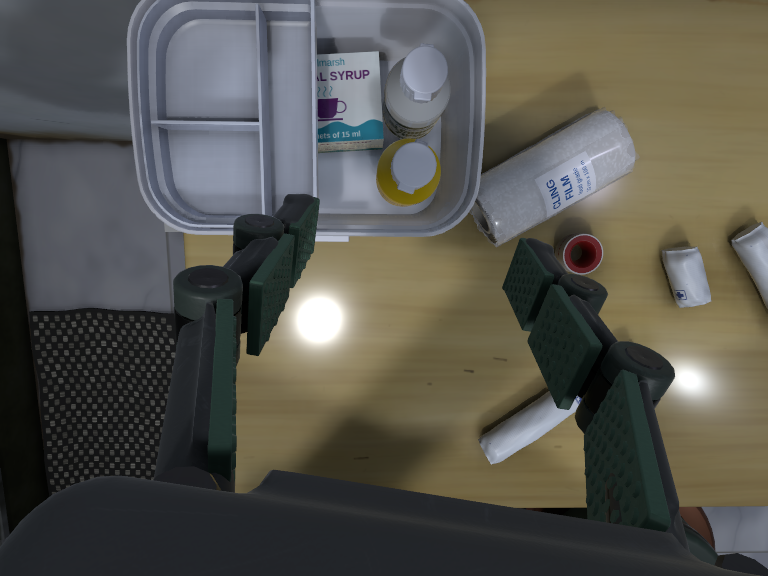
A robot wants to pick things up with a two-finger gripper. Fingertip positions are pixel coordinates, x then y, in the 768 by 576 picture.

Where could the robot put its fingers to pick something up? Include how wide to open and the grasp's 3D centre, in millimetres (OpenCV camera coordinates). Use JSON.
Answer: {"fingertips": [[643, 305], [713, 244]], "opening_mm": 75, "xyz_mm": [249, -11, 375]}

